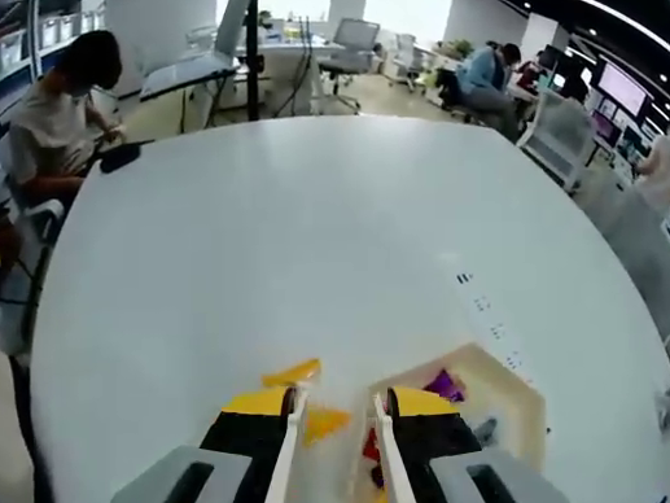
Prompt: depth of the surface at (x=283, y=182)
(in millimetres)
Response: Approx. 412mm.

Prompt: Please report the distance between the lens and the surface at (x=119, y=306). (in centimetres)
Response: Approx. 24.3cm.

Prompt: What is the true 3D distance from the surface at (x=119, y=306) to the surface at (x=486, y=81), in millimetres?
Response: Approx. 2504mm.

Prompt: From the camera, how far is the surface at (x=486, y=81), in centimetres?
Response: Approx. 165.8cm.

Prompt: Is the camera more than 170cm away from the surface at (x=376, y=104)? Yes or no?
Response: Yes.

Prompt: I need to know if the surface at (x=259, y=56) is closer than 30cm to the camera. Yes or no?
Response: No.

